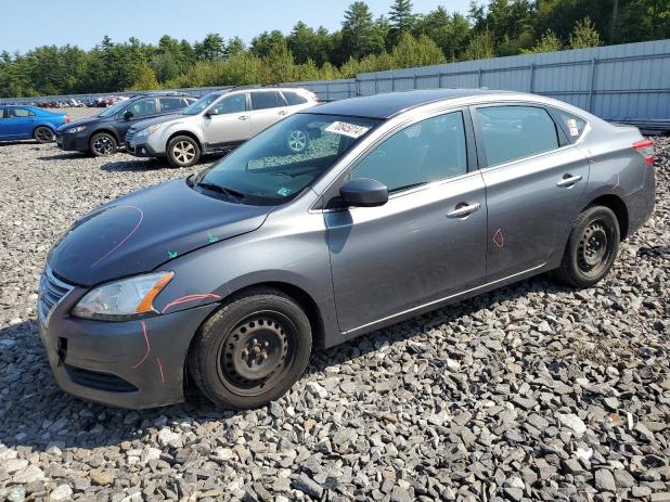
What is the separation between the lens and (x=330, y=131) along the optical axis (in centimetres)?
401

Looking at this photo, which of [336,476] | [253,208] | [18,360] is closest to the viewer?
[336,476]

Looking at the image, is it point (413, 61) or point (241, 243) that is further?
point (413, 61)

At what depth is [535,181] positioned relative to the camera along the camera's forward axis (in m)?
4.27

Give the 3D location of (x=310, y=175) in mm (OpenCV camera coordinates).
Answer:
(-156, -485, 3650)

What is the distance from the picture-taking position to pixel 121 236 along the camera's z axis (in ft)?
11.2

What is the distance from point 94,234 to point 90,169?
11.2m

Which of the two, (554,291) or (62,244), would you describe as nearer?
(62,244)

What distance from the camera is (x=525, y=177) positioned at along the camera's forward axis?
4220 millimetres

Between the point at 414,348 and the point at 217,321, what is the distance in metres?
1.54

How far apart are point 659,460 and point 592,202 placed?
2.40 metres

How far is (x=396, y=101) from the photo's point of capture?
13.8 feet

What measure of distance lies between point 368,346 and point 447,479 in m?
1.42

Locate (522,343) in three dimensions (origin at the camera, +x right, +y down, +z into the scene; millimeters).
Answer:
(1328, 654, 4053)

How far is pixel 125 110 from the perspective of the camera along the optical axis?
16.5m

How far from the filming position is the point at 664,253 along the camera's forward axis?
18.0 feet

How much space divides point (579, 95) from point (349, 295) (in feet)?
51.4

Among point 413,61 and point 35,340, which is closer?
point 35,340

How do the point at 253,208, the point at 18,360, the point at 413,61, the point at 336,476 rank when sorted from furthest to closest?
the point at 413,61 > the point at 18,360 > the point at 253,208 > the point at 336,476

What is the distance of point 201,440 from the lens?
3173 millimetres

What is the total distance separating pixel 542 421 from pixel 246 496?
1670mm

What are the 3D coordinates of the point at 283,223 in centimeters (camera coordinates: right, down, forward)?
(-30, -16, 335)

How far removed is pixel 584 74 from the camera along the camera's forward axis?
1642 centimetres
